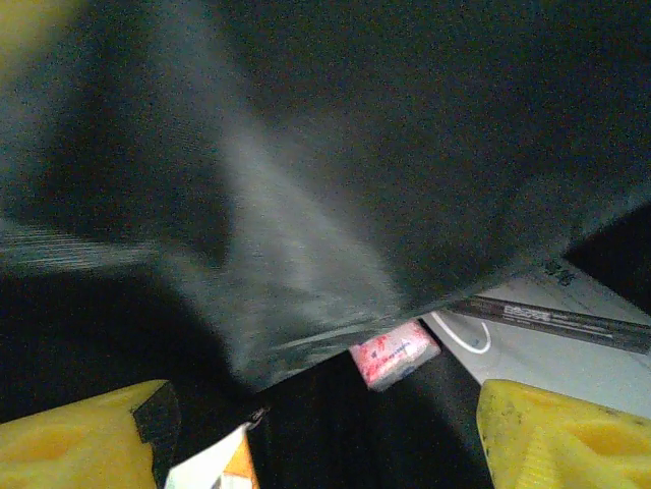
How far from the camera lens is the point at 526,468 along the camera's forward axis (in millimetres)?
72

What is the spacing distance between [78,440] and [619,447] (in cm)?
9.4

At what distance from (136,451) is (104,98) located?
6.7cm

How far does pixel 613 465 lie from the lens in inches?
2.28

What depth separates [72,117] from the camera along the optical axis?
0.074 m

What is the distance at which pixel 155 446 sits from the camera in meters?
0.083

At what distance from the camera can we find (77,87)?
69mm

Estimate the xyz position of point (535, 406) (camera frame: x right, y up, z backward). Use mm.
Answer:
(40, -30, -75)

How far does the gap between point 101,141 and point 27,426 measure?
0.055m

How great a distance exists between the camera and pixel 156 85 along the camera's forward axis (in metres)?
0.077

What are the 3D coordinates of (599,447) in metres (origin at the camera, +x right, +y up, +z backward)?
(0.049, -0.036, -0.072)

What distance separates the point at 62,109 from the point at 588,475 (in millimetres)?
103

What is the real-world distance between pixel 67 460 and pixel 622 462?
0.083m

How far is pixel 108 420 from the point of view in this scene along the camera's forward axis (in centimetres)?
7.1

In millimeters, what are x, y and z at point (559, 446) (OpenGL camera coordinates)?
(37, -31, -63)

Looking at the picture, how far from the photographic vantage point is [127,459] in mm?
72

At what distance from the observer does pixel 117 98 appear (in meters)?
0.076
